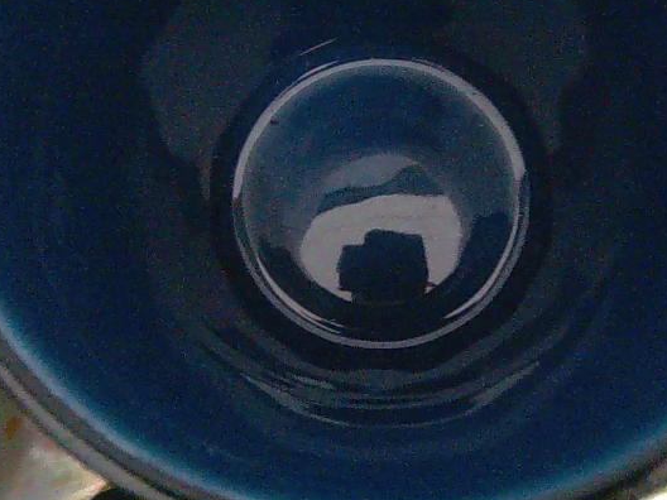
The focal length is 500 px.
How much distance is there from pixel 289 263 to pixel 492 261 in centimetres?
5.1

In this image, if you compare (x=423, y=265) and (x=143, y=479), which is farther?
(x=423, y=265)

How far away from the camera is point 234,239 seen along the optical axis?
0.415ft

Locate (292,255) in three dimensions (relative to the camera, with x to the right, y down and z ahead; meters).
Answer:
(-0.010, 0.001, 0.127)

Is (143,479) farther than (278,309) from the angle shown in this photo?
No

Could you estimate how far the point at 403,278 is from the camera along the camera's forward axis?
0.12 meters

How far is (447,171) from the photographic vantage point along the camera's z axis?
0.408 feet

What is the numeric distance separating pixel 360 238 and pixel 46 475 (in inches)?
3.95

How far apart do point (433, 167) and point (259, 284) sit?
2.10 inches

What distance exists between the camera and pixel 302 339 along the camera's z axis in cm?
12.2

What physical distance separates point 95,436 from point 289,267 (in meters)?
0.09

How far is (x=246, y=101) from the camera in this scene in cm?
12.4

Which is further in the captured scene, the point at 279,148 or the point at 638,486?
the point at 279,148

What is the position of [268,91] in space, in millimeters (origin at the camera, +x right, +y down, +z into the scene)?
(-16, -40, 127)

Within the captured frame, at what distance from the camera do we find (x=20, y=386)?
0.04m

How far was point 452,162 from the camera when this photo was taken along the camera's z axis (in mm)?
124

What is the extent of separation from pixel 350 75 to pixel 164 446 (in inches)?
4.17

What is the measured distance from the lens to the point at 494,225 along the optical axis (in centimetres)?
12.2

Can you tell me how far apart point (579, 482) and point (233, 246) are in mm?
99

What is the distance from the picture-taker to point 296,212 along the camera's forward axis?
128 mm

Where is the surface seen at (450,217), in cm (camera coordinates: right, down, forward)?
(3.0, -0.8, 12.4)
